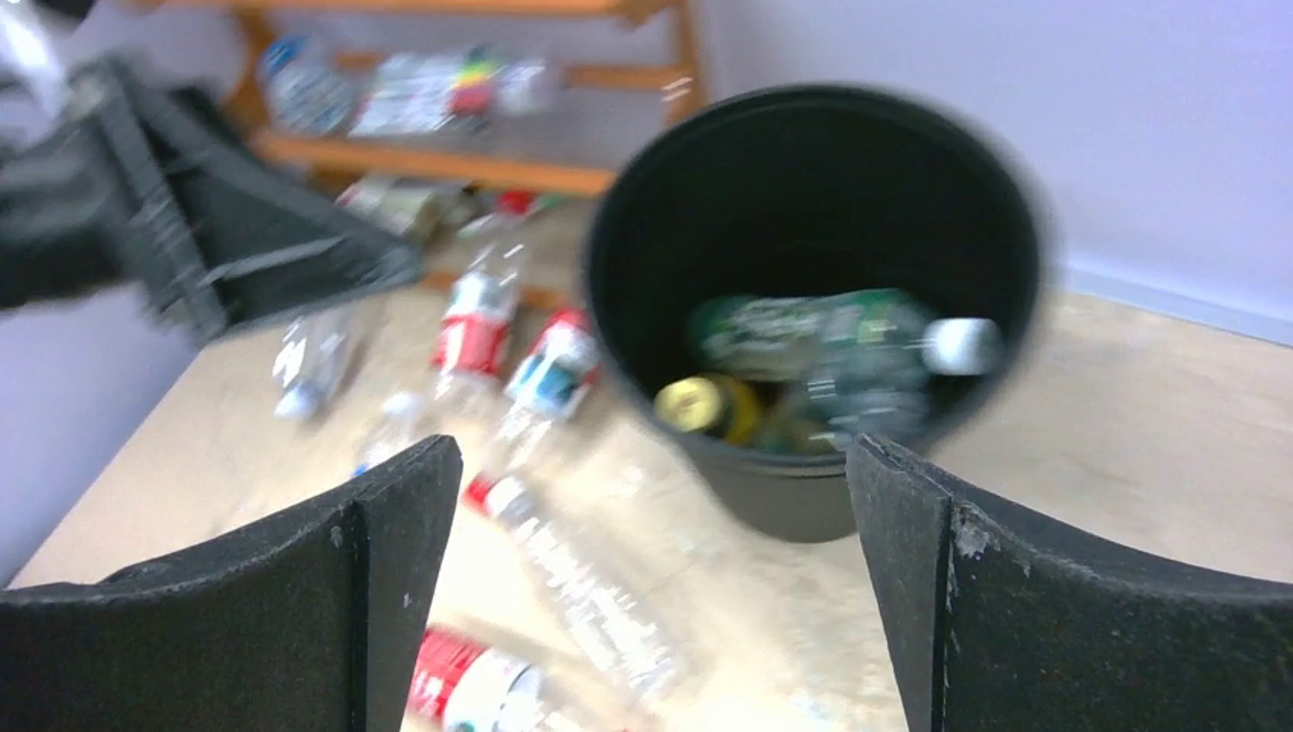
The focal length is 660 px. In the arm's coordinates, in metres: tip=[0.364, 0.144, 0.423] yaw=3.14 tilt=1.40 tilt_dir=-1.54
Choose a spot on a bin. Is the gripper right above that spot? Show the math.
Bin: at (819, 189)
Spot straight below the gripper: (768, 648)
Error right in the image ≈ 0.069 m
Error up in the image ≈ 0.255 m
Image right, in the arm's axes = (cos(yaw), sin(yaw)) = (cos(3.14), sin(3.14)) = (-1.000, 0.002)
Image up, in the arm's axes = (-sin(yaw), cos(yaw)) = (-0.002, -1.000)
Move = error right · image right + error up · image up = 0.069 · (-1.000, 0.002) + 0.255 · (-0.002, -1.000) = (-0.070, -0.255) m
Target = tip + move = (0.364, 0.144) + (-0.070, -0.255) = (0.294, -0.111) m
Distance to move = √((-0.070)² + (-0.255)²) = 0.264 m
Lined up (within 0.02 m)? 0.264 ≥ 0.02, so no
